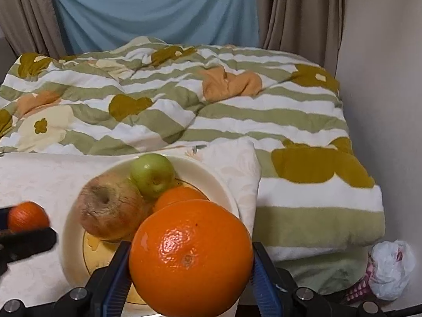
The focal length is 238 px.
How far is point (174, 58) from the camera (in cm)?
97.9
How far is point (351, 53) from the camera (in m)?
0.726
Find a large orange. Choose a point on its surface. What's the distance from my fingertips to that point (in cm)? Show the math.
Where the fingertips would meet: pixel (191, 253), depth ~ 12.9 cm
Large orange: pixel (191, 260), depth ~ 9.1 cm
Ahead = object depth - fingertip depth = 9.1 - 12.9 = -3.8 cm
Right of the fingertips ~ 0.0 cm
Down from the fingertips ~ -0.8 cm
Total distance = sqrt(ahead**2 + right**2 + down**2) = sqrt((-3.8)**2 + 0.0**2 + (-0.8)**2) = 3.9 cm
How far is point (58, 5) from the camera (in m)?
1.081
